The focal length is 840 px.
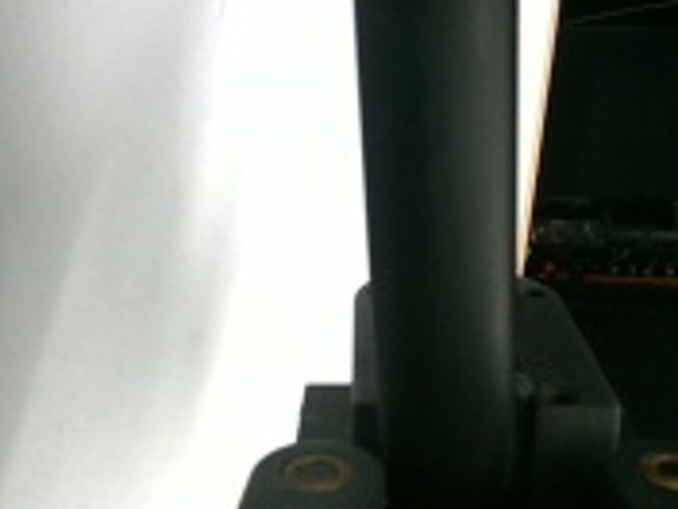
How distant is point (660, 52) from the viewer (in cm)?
147.7

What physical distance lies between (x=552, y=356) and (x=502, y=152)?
0.028 meters

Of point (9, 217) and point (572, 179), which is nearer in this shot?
point (9, 217)

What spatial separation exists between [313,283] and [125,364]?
8.5 cm

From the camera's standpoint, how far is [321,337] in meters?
0.257

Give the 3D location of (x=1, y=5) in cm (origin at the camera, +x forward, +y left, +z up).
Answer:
(14.7, 5.7, 4.2)

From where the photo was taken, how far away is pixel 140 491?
0.596 feet

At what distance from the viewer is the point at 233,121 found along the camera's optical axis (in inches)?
8.28

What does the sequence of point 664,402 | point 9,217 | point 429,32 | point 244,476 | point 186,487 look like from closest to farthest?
point 429,32, point 9,217, point 186,487, point 244,476, point 664,402

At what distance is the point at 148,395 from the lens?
18.4 cm

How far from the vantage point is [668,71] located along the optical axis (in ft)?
4.862

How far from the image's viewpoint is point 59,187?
15.9cm

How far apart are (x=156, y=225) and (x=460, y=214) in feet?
0.413

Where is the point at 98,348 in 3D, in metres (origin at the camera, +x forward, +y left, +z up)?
(0.169, 0.048, -0.019)

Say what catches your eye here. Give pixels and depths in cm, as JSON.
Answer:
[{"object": "case", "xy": [437, 179], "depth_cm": 6.8}]

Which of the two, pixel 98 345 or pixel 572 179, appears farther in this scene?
pixel 572 179

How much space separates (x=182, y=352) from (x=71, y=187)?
1.97 inches

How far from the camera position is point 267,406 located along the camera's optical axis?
0.228 metres
